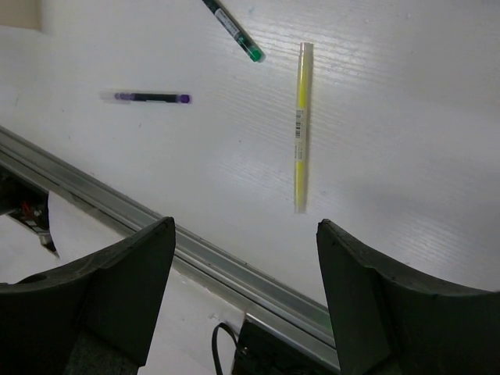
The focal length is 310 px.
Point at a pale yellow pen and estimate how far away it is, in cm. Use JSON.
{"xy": [305, 80], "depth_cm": 26.2}
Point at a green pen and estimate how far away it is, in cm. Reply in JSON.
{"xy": [238, 34], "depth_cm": 27.5}
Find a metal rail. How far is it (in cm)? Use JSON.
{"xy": [295, 318], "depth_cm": 34.7}
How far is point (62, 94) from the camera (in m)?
0.440
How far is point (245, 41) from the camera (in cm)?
27.4
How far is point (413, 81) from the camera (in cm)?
22.6
